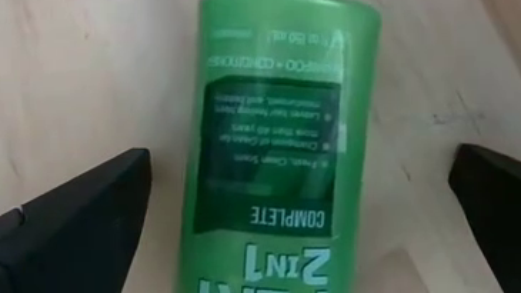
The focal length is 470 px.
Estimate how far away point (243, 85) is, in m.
0.084
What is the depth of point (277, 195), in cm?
8.2
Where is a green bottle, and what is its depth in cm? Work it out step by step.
Location: (289, 40)
Edge pixels: (189, 167), (359, 183)
Size in pixels = √((359 - 189)² + (183 - 167)²) = 171 px
Actual size ≈ 3.2 cm
Depth = focal length × actual size / size in pixels = 470 × 3.2 / 171 = 8.8 cm
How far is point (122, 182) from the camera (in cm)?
8.9
